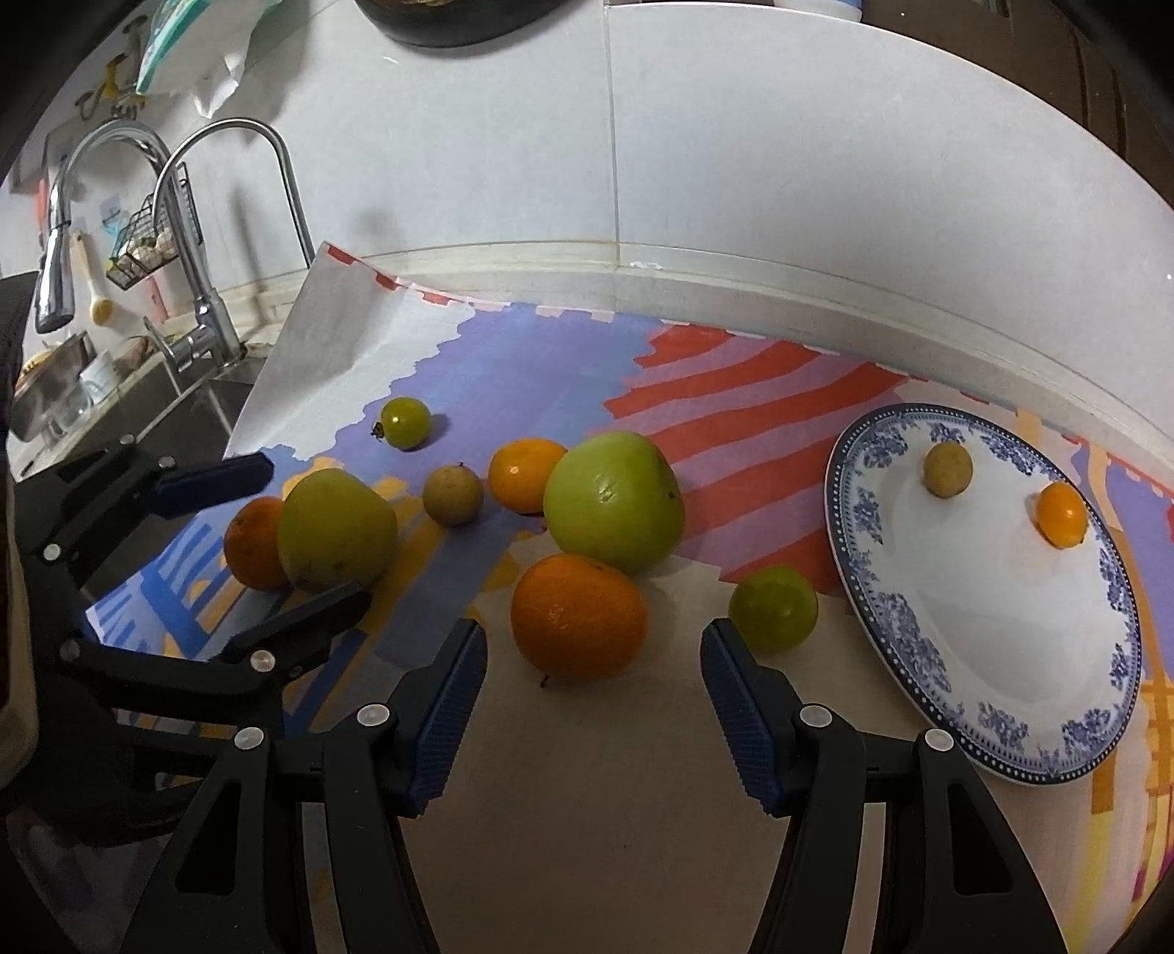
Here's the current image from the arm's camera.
Question: How far should the jaws open to grab the small orange fruit at x=577, y=614? Use cm.
Answer: About 4.0 centimeters

Question: From the camera's point of view, which is nearer: the small orange fruit at x=577, y=614 or the green tomato at x=405, y=419?
Answer: The small orange fruit

